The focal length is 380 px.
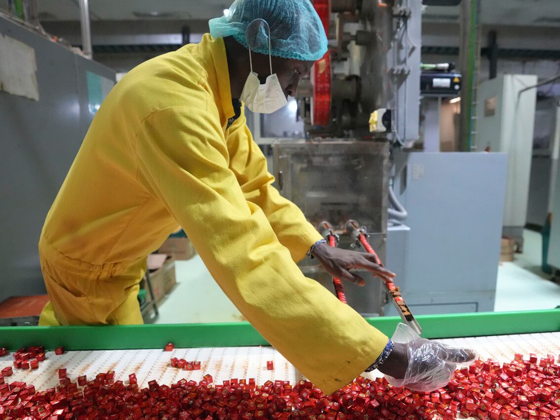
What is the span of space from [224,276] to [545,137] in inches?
354

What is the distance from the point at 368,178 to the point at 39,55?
8.53 ft

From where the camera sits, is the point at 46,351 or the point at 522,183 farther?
the point at 522,183

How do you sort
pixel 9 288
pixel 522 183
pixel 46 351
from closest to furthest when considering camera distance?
pixel 46 351 → pixel 9 288 → pixel 522 183

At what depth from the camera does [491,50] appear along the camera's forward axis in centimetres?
814

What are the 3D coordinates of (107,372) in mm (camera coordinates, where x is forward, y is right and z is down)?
(1347, -595, 566)

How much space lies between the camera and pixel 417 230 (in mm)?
3293

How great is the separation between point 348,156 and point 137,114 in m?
1.97

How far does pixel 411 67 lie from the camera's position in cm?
275

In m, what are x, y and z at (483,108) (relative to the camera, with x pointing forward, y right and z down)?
(6.54, 3.56, -1.77)

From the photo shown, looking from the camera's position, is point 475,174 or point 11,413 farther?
point 475,174

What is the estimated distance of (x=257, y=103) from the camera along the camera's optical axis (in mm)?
1444

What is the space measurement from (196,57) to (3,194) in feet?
6.92

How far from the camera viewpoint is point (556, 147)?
6.52 meters

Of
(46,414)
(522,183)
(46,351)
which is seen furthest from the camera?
(522,183)

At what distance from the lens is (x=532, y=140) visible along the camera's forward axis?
6595mm

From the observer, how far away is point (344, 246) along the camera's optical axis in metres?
2.87

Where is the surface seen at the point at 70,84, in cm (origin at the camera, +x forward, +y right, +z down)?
(339, -175, -105)

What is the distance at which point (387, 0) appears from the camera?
2.65 m

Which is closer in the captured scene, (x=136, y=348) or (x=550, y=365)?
(x=550, y=365)

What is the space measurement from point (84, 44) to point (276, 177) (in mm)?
2716

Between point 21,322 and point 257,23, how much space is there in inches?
82.1

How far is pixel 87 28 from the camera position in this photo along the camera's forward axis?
13.5 feet
